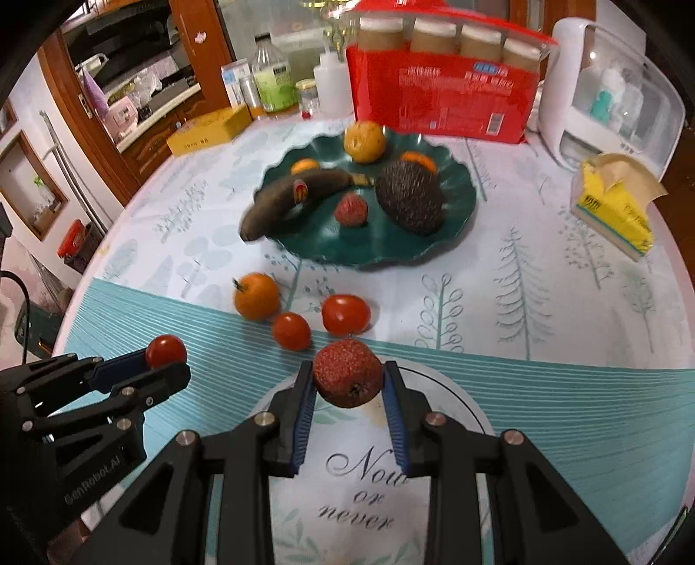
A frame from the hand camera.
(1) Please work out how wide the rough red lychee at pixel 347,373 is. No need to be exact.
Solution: 3 centimetres
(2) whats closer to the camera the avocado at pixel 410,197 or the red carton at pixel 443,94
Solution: the avocado
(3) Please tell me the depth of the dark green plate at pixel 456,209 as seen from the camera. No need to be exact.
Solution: 23 centimetres
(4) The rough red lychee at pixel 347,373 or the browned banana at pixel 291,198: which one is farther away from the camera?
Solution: the browned banana
